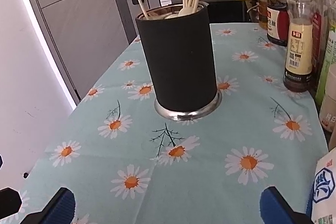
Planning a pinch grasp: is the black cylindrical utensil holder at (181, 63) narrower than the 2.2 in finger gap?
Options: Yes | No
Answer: No
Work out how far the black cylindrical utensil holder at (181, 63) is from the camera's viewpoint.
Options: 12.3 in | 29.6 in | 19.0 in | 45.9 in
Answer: 12.3 in
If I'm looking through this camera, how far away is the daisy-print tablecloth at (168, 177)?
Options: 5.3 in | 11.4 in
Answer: 11.4 in
